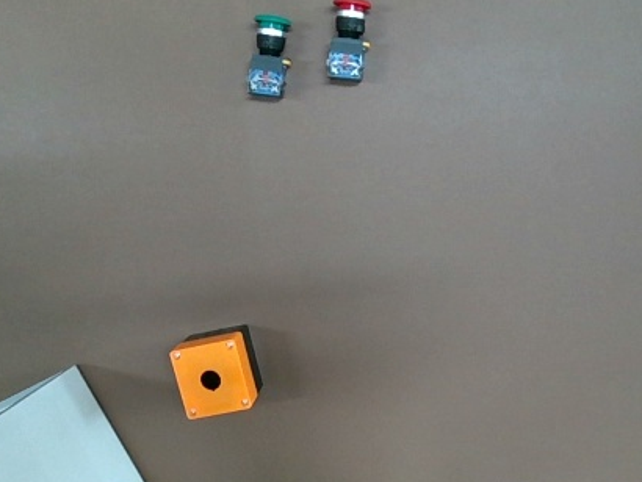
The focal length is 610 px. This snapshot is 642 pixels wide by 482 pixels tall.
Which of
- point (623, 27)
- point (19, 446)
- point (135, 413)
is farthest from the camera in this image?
point (135, 413)

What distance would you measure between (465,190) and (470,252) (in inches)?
2.68

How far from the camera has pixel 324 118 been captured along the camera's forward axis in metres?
0.65

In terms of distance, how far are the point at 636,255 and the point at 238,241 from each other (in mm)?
434

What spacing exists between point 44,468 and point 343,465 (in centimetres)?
31.9

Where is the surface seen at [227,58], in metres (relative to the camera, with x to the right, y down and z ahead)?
(-0.097, -0.191, 0.657)

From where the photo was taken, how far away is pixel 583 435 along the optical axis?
664 mm

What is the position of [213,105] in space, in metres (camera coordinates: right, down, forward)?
(-0.114, -0.144, 0.666)

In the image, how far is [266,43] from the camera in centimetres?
62.8

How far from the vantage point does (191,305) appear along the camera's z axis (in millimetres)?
697

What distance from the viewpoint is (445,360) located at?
671mm

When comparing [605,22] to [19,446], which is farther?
[605,22]

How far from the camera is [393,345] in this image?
676 millimetres

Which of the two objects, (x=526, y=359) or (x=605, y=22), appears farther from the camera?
(x=526, y=359)

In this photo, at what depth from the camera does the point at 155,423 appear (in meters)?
0.72

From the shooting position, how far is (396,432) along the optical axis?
0.69 meters

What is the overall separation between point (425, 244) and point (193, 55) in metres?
0.32

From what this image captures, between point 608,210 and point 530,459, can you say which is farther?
point 530,459

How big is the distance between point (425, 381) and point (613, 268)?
0.24 m

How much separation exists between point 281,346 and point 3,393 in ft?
1.13

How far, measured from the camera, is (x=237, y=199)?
676 millimetres

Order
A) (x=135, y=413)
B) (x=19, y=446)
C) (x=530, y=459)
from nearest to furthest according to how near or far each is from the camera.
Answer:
(x=19, y=446)
(x=530, y=459)
(x=135, y=413)

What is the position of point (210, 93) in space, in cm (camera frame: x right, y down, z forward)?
(-11.7, -15.7, 66.4)
